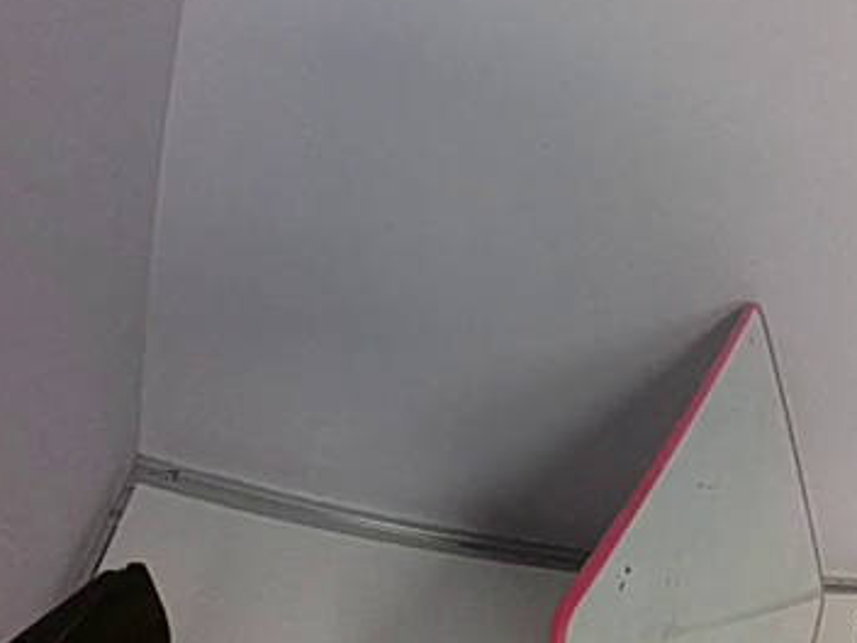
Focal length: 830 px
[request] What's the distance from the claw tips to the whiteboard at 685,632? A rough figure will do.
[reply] roughly 34 cm
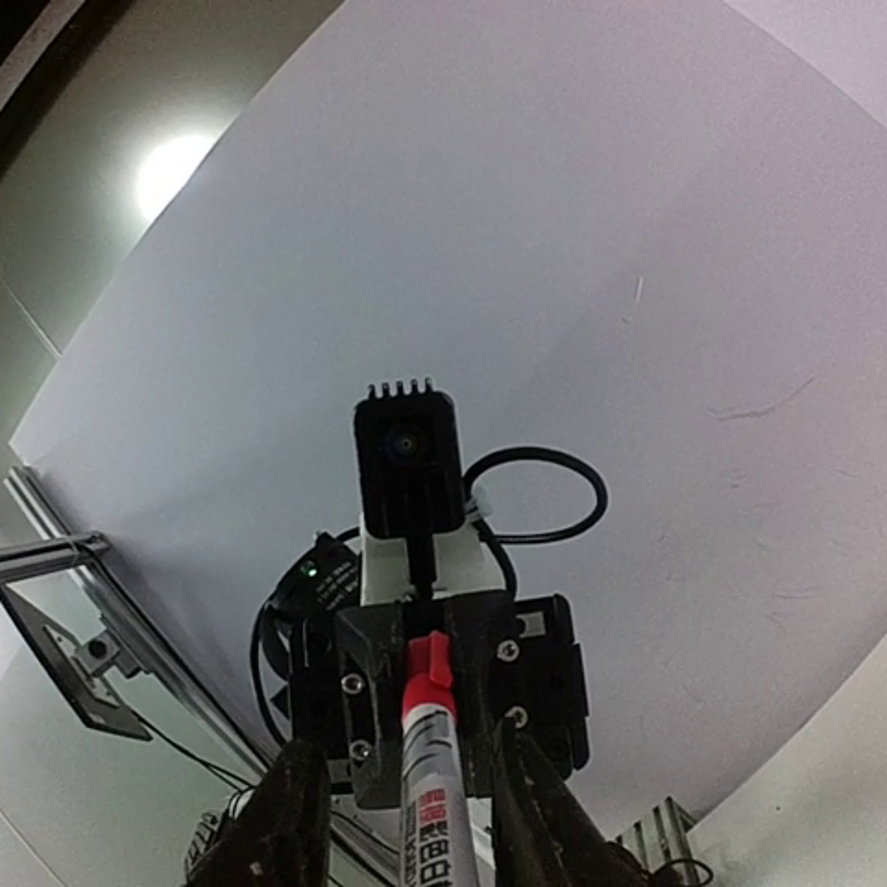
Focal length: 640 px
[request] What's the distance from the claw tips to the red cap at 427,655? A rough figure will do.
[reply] roughly 5 cm
